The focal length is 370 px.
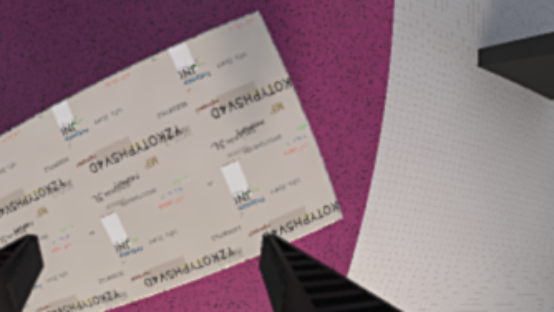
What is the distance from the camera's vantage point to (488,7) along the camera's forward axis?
127.2 centimetres

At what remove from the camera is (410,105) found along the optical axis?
1.234 metres

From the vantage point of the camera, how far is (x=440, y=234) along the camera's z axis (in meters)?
1.307

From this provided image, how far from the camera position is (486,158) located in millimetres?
1318

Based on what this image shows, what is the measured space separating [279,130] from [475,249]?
1.511 meters

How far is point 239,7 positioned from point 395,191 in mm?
1144

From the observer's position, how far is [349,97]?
23.6 centimetres

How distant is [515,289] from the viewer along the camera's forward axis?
4.699 feet

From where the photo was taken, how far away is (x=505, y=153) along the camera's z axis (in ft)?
4.383

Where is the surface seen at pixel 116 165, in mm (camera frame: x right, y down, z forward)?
(-66, 4, 141)

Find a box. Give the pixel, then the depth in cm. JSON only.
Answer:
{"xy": [131, 180], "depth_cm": 14.3}

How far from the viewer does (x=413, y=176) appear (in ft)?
4.134

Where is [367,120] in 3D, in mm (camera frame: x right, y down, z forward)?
(61, -23, 239)
